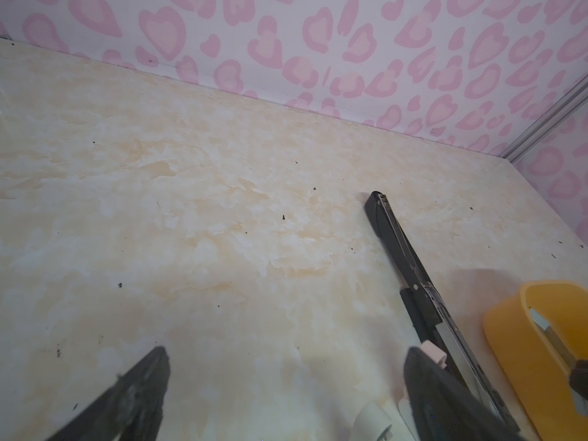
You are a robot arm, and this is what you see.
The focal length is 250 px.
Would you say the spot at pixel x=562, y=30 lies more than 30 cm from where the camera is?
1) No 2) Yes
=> 2)
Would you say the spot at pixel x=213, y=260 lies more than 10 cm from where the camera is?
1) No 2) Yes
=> 2)
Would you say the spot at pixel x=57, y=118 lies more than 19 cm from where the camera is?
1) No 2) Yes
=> 2)
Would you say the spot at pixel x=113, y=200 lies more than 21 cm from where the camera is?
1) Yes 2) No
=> 1)
